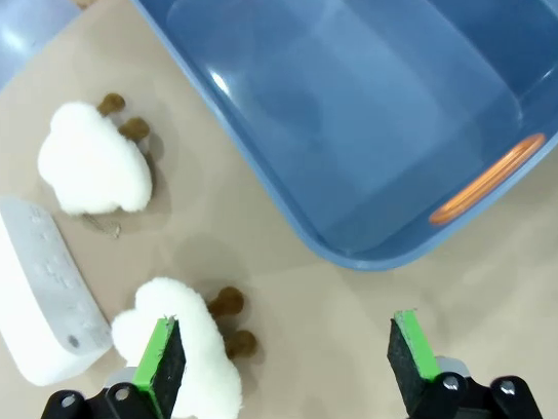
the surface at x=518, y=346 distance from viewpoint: 22 cm.
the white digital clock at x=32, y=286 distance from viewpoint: 20 cm.
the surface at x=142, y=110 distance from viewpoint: 28 cm.
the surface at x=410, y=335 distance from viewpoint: 11 cm.
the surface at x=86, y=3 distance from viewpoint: 35 cm.
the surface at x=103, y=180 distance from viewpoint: 24 cm.
